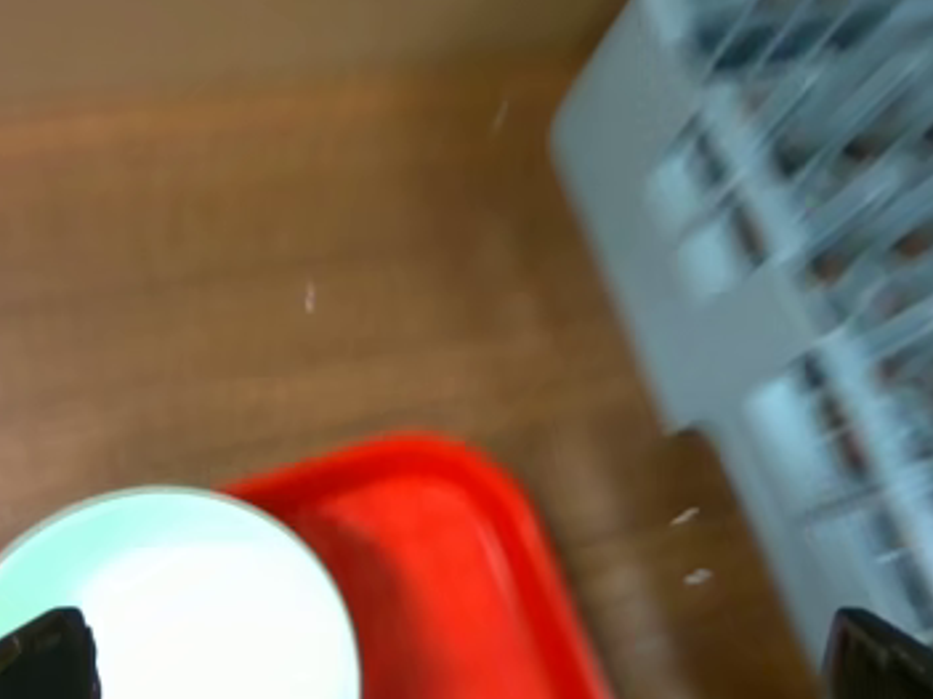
With respect to the gripper tips, the lateral displacement of the red tray at (x=415, y=519) is 1.9 centimetres left.
For the fingertips to be even with the red tray at (x=415, y=519), the arm must advance 19.1 centimetres.
